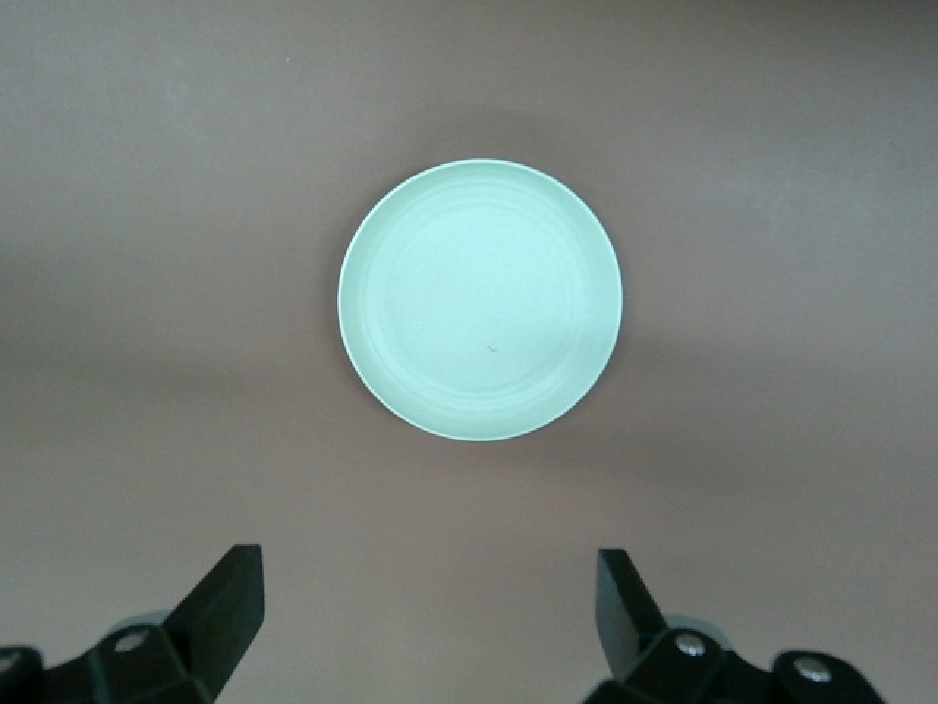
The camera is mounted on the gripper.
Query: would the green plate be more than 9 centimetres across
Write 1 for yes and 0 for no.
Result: 1
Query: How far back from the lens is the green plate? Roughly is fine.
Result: 46 centimetres or so.
